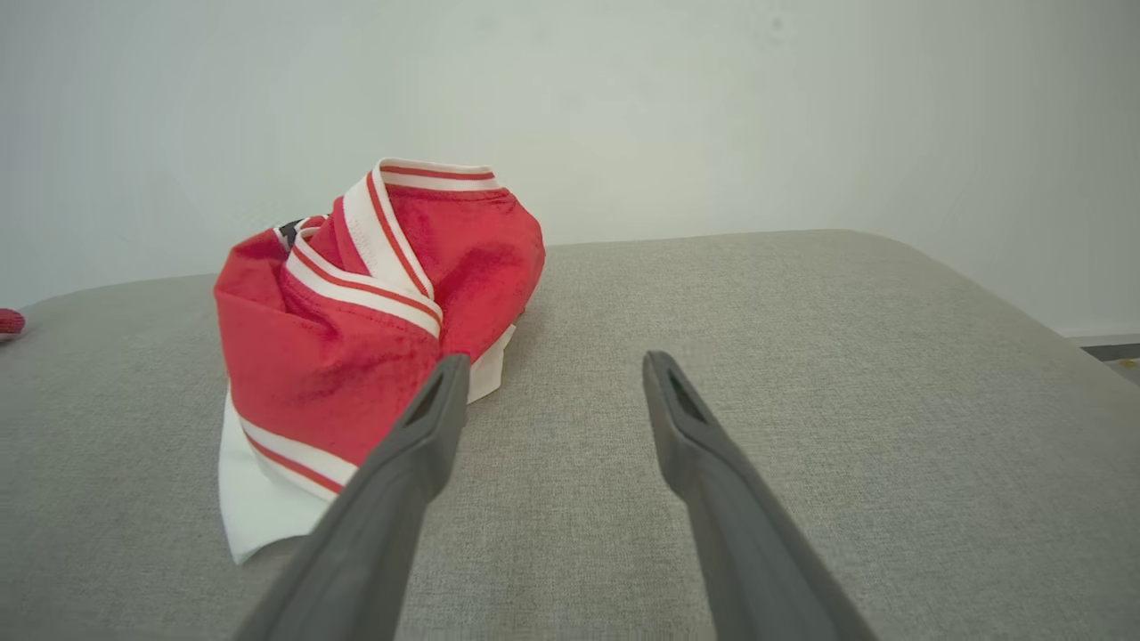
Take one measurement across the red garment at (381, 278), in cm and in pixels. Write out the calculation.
Physical size ≈ 17.5 cm
Edges: (239, 414), (491, 174)
Apparent size = √((491 - 239)² + (414 - 174)²) = 348 px
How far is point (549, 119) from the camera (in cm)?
54.9
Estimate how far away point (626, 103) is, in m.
0.537
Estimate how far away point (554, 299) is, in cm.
34.5
